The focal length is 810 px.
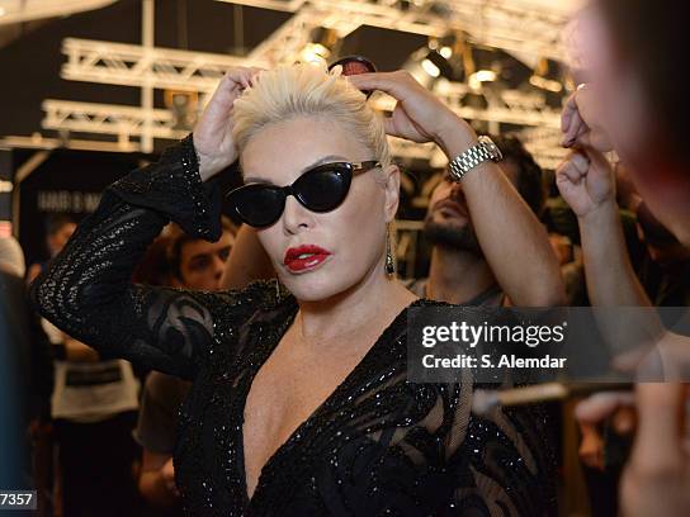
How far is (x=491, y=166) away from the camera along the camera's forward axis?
47.4 inches

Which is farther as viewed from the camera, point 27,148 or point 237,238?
point 27,148

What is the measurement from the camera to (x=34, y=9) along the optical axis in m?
2.02

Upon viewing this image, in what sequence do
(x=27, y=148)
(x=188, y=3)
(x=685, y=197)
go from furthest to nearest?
(x=188, y=3), (x=27, y=148), (x=685, y=197)

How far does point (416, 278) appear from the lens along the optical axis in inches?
74.4

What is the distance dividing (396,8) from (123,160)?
86 centimetres

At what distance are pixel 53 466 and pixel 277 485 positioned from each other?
1307 millimetres

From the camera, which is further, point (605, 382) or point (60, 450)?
point (60, 450)

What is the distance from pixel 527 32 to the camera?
1.44 m

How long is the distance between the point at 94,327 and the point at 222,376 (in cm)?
21

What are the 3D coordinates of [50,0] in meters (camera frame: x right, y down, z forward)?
(-0.80, -0.70, 2.18)

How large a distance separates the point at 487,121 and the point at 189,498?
1723mm

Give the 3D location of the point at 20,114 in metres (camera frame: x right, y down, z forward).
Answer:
(-0.97, -0.43, 2.42)

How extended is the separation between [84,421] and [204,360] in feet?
4.02

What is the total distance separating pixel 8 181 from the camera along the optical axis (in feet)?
5.73

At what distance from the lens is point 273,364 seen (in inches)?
44.1

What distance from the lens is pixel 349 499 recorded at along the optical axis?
3.00ft

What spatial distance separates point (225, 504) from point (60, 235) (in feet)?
4.15

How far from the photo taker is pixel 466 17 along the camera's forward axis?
1.90m

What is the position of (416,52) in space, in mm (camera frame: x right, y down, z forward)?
(177, -509, 1999)

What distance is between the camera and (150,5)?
269cm

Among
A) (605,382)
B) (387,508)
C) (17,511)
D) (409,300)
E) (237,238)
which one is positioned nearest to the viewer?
(605,382)

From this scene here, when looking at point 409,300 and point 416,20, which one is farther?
point 416,20
